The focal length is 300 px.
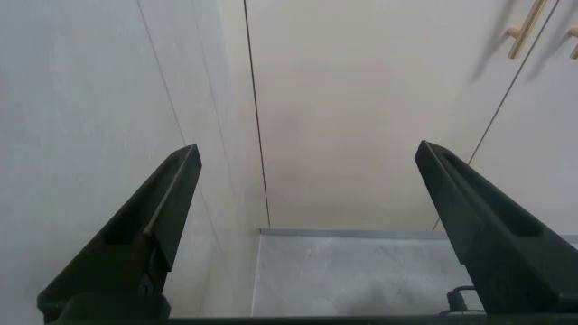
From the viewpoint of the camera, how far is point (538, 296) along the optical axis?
0.215 feet

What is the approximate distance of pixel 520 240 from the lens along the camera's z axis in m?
0.074

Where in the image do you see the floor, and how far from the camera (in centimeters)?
(361, 271), 76.5 centimeters

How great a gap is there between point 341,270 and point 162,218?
0.749 metres

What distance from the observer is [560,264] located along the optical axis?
68 mm

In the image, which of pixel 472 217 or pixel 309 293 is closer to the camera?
pixel 472 217

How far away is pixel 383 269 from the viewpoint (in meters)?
0.766

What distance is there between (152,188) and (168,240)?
1.7cm

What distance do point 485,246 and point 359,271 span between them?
0.739m

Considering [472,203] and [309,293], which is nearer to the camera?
[472,203]

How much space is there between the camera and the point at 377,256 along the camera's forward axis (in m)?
0.790

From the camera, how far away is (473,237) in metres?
0.087

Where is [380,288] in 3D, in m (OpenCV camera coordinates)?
(0.231, 0.306, 0.737)

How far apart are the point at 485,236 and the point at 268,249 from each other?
2.500ft

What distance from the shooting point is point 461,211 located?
3.67 inches

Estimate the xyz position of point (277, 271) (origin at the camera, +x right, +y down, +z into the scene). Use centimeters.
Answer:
(-2.8, 27.3, 76.8)

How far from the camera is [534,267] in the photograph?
0.221ft
